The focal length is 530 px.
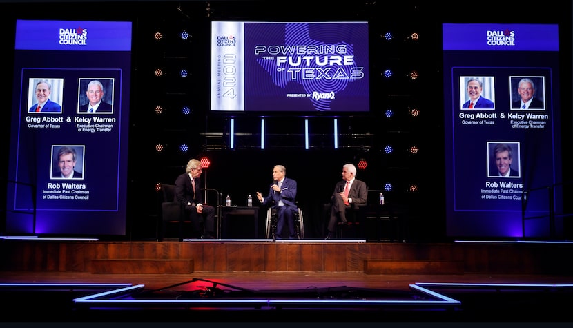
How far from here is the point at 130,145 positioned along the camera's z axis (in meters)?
7.27

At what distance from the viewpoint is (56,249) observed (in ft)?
17.8

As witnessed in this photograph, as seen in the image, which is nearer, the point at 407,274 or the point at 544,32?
the point at 407,274

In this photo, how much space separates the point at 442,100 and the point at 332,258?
3211mm

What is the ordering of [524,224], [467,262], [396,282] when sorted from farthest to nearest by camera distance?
[524,224]
[467,262]
[396,282]

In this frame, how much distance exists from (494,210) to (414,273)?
2.59 m

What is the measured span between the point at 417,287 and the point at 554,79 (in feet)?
16.6

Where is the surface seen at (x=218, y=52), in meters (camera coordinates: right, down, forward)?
(-0.97, -1.58, 7.59)

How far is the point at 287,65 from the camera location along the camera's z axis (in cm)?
759

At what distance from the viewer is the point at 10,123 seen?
23.5 ft

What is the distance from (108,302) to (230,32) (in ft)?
17.9

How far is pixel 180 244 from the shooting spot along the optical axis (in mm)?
5492

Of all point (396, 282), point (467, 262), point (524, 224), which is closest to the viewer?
point (396, 282)

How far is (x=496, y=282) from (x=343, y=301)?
2206 millimetres

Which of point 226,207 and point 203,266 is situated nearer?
point 203,266

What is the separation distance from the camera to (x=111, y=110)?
7293 millimetres

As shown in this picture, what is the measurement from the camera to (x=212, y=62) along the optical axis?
24.9 ft

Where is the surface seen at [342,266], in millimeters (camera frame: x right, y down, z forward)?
(568, 1044, 5457)

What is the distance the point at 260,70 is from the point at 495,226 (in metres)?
3.86

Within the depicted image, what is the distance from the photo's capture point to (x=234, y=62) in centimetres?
759

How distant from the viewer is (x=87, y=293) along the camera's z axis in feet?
10.7

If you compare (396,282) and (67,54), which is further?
(67,54)

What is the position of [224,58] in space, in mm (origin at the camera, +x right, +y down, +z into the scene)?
(-879, -1502, 7594)
